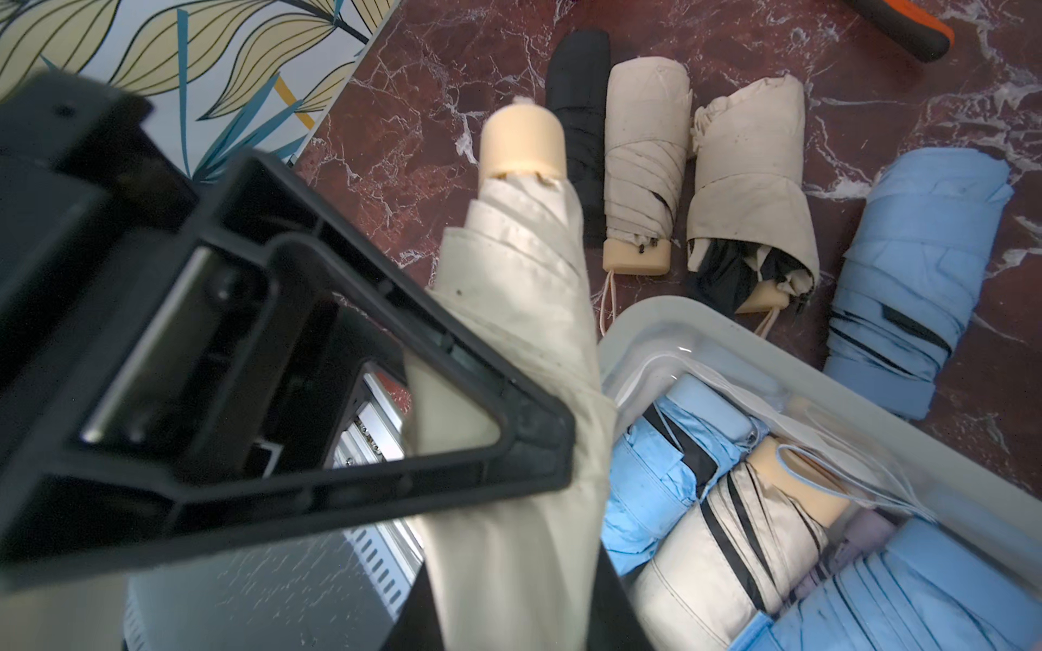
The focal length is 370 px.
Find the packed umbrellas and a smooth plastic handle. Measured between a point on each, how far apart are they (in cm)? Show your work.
Packed umbrellas: at (733, 541), depth ~ 23.5 cm
Smooth plastic handle: at (523, 141), depth ~ 9.1 cm
Gap in the image plane ~ 22.4 cm
Depth gap = 23.5 - 9.1 = 14.4 cm
Distance = sqrt(gap in the image plane**2 + depth gap**2) = sqrt(22.4**2 + 14.4**2) = 26.6 cm
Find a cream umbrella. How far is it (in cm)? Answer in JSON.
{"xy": [520, 316], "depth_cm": 7.7}
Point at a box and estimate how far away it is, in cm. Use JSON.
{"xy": [648, 332], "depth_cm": 18.5}
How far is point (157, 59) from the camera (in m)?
0.42
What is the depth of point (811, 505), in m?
0.23
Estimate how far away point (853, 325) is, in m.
0.24
